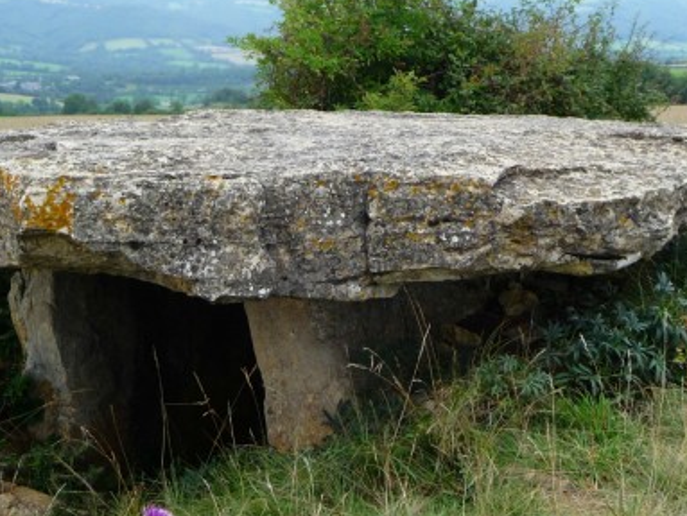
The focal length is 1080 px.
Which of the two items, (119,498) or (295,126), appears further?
(295,126)

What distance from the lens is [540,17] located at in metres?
11.7

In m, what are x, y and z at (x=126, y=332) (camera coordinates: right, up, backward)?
(-1.44, -0.49, -7.15)

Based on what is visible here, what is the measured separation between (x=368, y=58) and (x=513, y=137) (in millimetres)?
4960

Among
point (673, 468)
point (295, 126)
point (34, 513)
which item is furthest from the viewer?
point (295, 126)

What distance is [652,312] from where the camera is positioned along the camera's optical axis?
5935 millimetres

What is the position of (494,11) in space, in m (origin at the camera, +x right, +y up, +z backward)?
(1.68, 2.75, -11.99)

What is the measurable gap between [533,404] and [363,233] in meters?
1.20

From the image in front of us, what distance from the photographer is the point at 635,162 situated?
6105 mm

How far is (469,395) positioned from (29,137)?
320 centimetres

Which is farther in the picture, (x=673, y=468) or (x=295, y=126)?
(x=295, y=126)

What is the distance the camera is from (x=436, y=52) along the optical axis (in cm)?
1145

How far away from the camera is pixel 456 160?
5581 millimetres

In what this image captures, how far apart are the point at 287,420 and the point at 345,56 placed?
6.24 meters

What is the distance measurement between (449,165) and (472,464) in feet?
4.93

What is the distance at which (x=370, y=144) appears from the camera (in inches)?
245

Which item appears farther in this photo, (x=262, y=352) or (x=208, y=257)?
(x=262, y=352)

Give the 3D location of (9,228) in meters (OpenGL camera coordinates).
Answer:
(-1.63, 0.15, -5.26)

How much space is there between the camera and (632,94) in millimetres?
11641

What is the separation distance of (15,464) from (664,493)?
3617 millimetres

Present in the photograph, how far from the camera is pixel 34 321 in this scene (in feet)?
21.6

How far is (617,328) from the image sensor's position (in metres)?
5.85

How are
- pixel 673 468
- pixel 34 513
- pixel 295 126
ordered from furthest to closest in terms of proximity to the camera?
1. pixel 295 126
2. pixel 34 513
3. pixel 673 468
